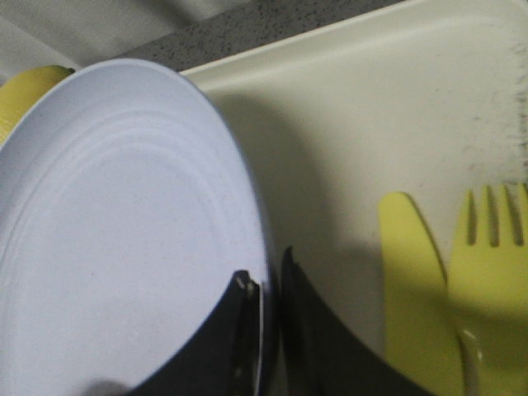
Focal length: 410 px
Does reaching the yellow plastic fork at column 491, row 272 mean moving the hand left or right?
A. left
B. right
B.
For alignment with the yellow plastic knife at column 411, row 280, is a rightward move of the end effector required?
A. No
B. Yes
B.
